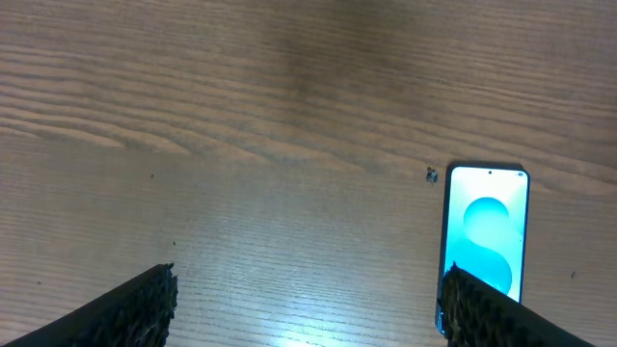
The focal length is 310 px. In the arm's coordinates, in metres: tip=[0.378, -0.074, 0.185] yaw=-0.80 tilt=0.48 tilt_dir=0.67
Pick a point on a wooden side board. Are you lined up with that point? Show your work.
Wooden side board: at (301, 246)
Going straight down, the gripper lands at: (297, 215)
Offset right in the image: about 0.005 m
Offset up in the image: about -0.028 m
Image right, in the arm's axes = (cos(yaw), sin(yaw)) = (cos(-0.80), sin(-0.80)) = (0.697, -0.717)
Image up, in the arm's axes = (-sin(yaw), cos(yaw)) = (0.717, 0.697)
Move = offset right * image right + offset up * image up = 0.005 * (0.697, -0.717) + (-0.028) * (0.717, 0.697) = (-0.017, -0.023) m
Goal = tip + move = (0.378, -0.074) + (-0.017, -0.023) = (0.361, -0.097) m
Length of the move = sqrt((-0.017)^2 + (-0.023)^2) = 0.029 m
Lined up (within 0.02 m)? 0.029 >= 0.02, so no
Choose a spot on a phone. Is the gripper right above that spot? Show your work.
Phone: at (487, 186)
Going straight down, the gripper lands at: (297, 215)
Offset right in the image: about 0.172 m
Offset up in the image: about 0.029 m
Image right, in the arm's axes = (cos(yaw), sin(yaw)) = (cos(-0.80), sin(-0.80)) = (0.697, -0.717)
Image up, in the arm's axes = (-sin(yaw), cos(yaw)) = (0.717, 0.697)
Move = offset right * image right + offset up * image up = 0.172 * (0.697, -0.717) + 0.029 * (0.717, 0.697) = (0.141, -0.103) m
Goal = tip + move = (0.378, -0.074) + (0.141, -0.103) = (0.519, -0.177) m
Length of the move = sqrt(0.141^2 + (-0.103)^2) = 0.175 m
Lined up (within 0.02 m)? 0.175 >= 0.02, so no
